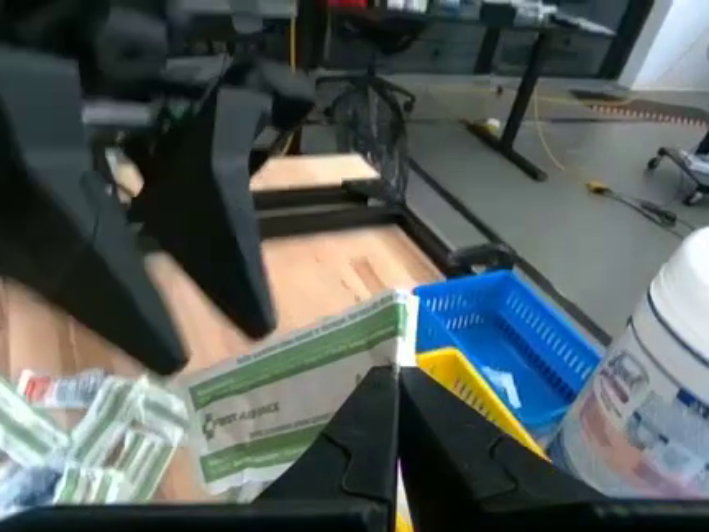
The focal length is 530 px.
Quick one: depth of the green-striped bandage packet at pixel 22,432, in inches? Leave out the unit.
13
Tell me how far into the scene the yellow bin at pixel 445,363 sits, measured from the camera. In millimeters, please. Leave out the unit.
396
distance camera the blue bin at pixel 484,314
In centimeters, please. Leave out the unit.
51
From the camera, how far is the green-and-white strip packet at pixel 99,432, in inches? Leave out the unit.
14
